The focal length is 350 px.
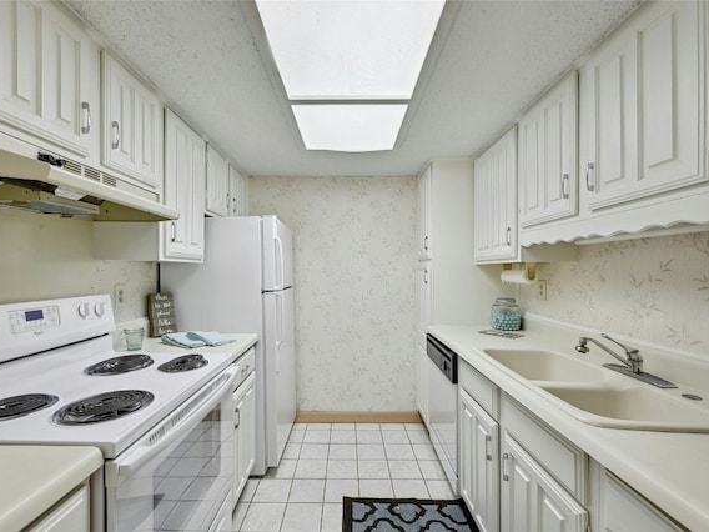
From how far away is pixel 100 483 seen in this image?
2.69ft

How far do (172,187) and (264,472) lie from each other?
188 cm

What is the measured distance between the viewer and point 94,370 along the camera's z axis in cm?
135

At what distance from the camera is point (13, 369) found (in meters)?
1.15

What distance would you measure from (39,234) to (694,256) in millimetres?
2563

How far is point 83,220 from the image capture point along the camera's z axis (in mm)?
1600

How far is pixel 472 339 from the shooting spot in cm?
221

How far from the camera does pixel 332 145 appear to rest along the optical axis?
2.38 m

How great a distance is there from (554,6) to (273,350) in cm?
217

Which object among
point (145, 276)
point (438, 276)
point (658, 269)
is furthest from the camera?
point (438, 276)

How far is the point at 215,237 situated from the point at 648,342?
7.70ft

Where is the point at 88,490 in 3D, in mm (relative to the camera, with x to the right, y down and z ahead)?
(-639, 536, 801)

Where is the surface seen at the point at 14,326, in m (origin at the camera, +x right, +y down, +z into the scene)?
(-1.21, 0.21, 1.18)

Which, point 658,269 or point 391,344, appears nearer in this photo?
point 658,269

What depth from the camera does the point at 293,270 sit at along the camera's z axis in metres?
3.21

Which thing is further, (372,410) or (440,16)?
(372,410)

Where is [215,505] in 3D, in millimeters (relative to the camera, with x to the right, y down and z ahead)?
(-584, 997, 1419)

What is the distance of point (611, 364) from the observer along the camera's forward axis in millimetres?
1585

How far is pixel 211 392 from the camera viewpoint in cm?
140

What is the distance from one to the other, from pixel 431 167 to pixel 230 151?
1.55 m

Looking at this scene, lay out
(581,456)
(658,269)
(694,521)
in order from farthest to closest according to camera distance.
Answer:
(658,269) → (581,456) → (694,521)

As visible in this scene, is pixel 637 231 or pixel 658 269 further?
pixel 658 269

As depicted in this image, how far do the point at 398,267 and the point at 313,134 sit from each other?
155 centimetres
